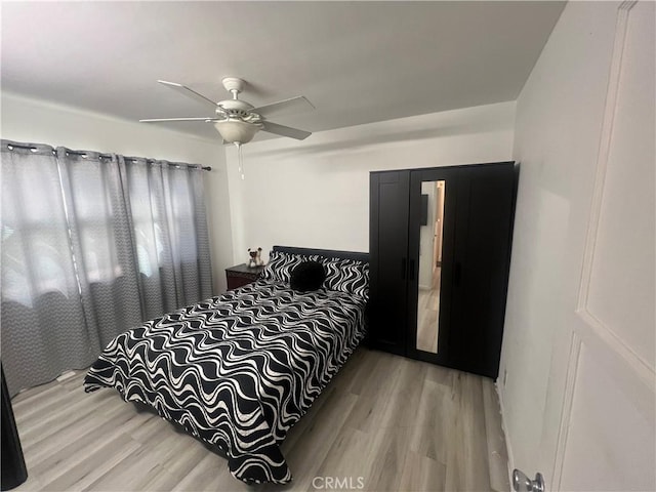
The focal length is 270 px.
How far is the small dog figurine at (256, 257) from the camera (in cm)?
390.6
